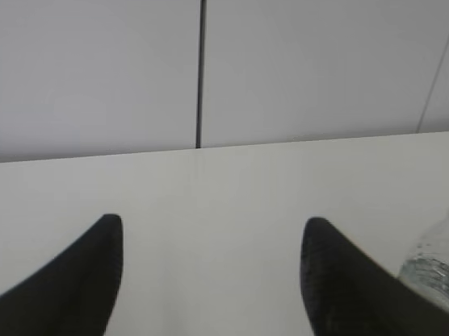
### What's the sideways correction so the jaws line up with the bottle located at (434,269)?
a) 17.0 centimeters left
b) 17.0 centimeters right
b)

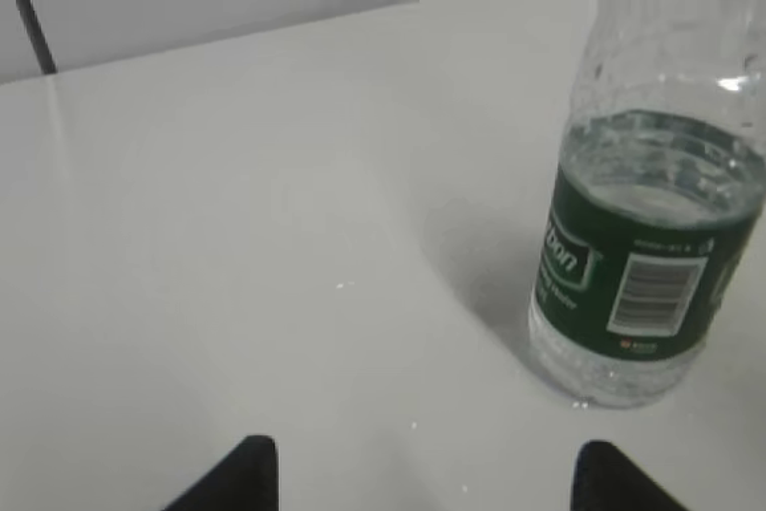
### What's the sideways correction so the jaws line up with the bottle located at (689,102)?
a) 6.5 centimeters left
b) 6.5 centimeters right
b)

